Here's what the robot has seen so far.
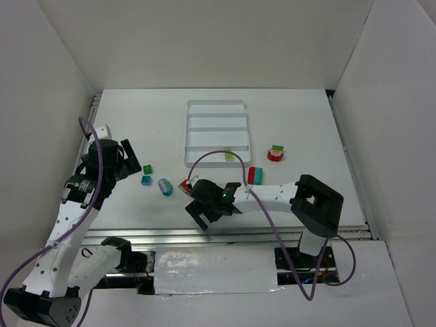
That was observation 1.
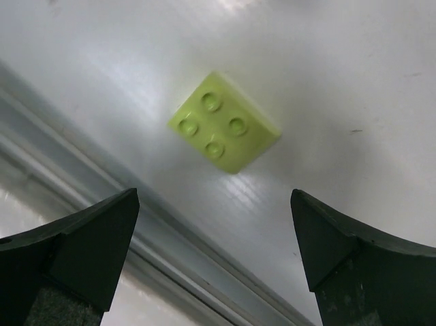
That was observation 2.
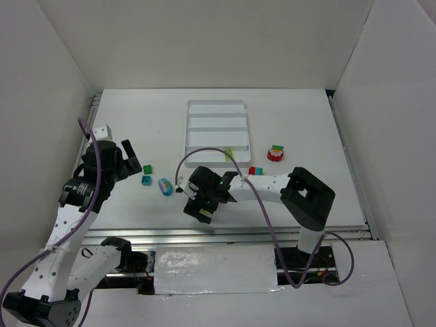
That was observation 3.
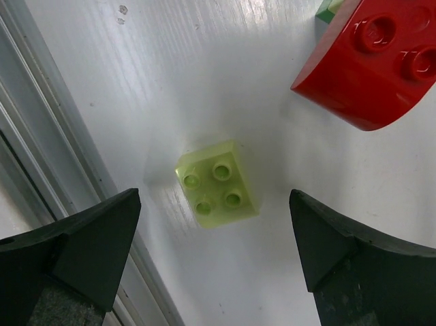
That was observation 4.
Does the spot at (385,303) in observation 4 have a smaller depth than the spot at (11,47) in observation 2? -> yes
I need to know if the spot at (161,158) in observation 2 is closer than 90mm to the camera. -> no
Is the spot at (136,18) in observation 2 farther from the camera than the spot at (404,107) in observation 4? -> yes
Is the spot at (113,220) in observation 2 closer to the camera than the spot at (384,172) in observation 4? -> yes
